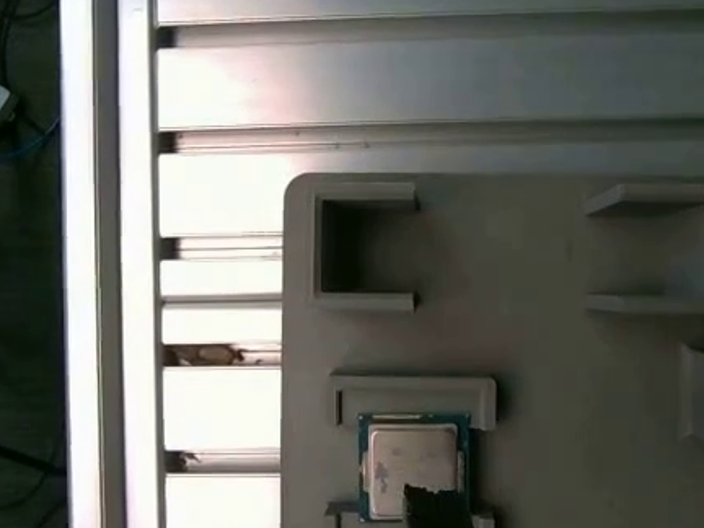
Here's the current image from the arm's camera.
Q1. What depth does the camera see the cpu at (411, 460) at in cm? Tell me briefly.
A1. Measured from the camera, the cpu at (411, 460) is 21.4cm away.

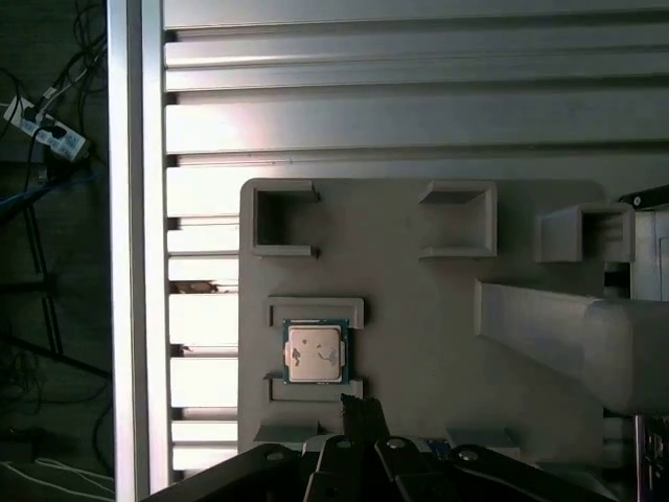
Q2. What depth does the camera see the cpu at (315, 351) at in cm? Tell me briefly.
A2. Measured from the camera, the cpu at (315, 351) is 23.5cm away.

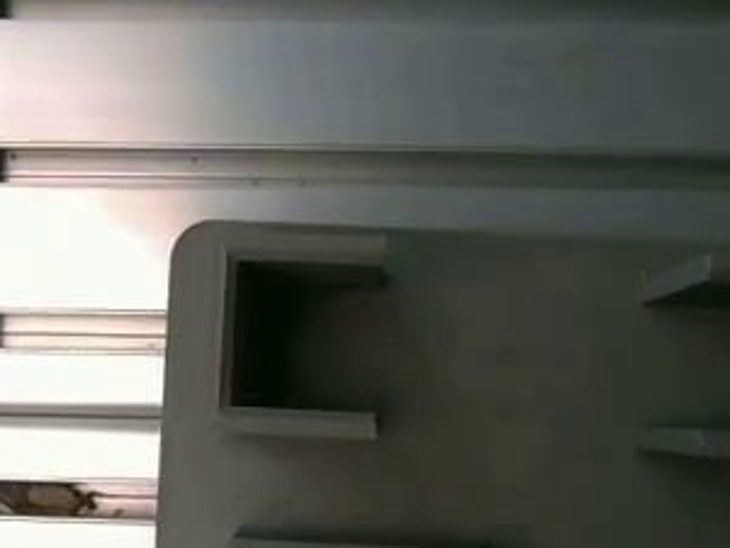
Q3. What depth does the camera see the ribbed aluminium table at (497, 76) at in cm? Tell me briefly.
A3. Measured from the camera, the ribbed aluminium table at (497, 76) is 23.6cm away.

